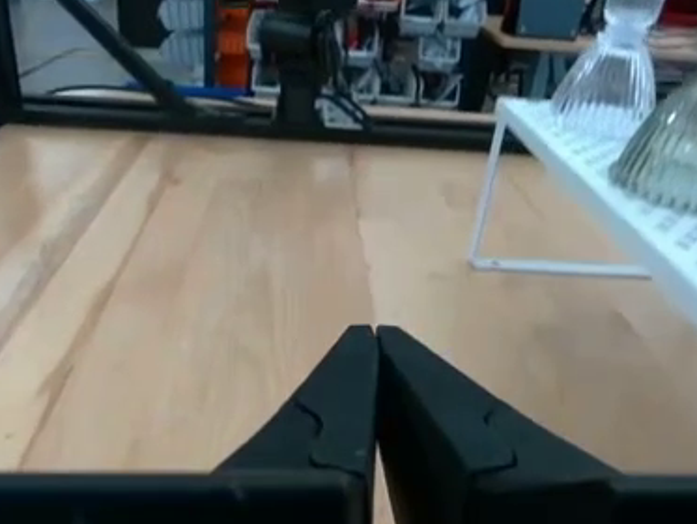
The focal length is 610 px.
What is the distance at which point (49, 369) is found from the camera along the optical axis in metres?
0.348

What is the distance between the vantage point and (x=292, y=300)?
437 mm

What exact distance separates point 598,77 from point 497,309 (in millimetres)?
172

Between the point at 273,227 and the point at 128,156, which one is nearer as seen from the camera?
the point at 273,227

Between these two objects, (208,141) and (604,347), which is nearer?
(604,347)

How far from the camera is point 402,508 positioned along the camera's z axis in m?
0.086

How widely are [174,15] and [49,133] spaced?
2.144 m

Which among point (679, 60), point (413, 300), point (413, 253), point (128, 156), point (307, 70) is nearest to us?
point (413, 300)

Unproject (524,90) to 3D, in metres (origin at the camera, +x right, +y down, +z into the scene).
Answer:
(0.749, -0.735, 2.620)

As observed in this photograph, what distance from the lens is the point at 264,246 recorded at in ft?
1.649

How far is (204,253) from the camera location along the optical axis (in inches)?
19.03

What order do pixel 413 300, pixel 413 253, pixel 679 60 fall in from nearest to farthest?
pixel 413 300 → pixel 413 253 → pixel 679 60

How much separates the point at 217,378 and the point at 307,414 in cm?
30.0

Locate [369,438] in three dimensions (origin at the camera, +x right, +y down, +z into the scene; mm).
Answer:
(2, 19, 66)

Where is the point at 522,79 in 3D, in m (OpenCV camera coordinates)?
(0.730, -0.771, 2.577)

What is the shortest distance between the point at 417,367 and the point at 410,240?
0.455 meters

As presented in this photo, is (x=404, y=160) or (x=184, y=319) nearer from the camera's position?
(x=184, y=319)

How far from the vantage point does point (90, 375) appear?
0.347 m

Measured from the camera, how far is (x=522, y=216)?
60.6 centimetres

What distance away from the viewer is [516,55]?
2370mm

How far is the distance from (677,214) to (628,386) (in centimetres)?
15.1

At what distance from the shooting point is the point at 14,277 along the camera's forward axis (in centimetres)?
42.6

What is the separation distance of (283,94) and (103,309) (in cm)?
40.6
